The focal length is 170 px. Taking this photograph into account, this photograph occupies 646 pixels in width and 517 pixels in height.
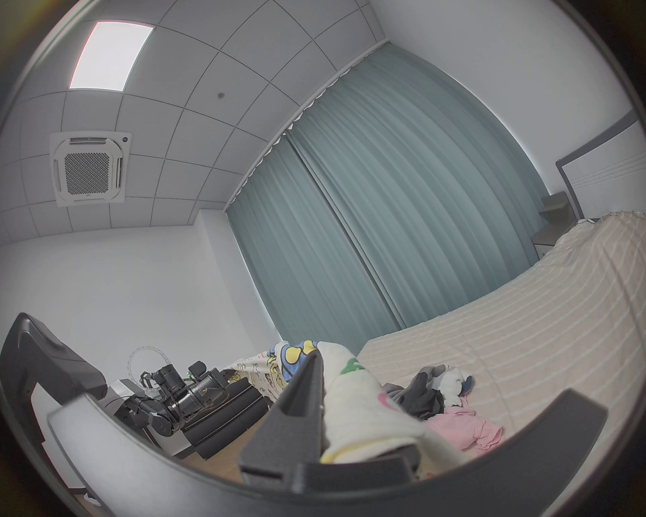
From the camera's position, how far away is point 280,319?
2.226 metres

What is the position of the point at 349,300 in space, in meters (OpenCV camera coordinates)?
(0.261, 0.414, 1.691)

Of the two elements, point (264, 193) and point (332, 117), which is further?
point (264, 193)

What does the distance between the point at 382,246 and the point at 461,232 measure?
0.659 metres

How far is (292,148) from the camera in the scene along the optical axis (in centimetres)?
183.9

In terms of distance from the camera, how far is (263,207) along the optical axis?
2.166m

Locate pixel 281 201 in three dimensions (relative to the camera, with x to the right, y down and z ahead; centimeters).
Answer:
(-49.3, -68.4, 199.5)

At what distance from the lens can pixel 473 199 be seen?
104.0 centimetres

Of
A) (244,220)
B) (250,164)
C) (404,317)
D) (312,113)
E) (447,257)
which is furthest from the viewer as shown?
(244,220)

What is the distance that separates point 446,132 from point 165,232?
3.599 m

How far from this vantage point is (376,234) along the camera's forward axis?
1480mm

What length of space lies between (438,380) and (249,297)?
228.5 centimetres

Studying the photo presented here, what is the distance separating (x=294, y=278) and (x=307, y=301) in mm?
305

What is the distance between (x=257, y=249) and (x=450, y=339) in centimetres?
228.1

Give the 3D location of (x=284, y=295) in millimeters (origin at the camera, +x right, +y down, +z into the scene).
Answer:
(-479, 460, 2130)

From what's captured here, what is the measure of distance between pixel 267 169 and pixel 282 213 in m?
0.685

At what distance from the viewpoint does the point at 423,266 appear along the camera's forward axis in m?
1.309

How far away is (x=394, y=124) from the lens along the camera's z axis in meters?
1.250

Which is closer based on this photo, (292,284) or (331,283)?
(331,283)

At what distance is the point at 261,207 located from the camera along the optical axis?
2.180 m

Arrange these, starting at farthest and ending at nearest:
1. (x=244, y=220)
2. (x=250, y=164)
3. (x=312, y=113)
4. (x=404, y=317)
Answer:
1. (x=244, y=220)
2. (x=250, y=164)
3. (x=312, y=113)
4. (x=404, y=317)

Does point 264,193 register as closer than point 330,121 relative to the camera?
No

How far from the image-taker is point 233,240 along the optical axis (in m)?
2.511
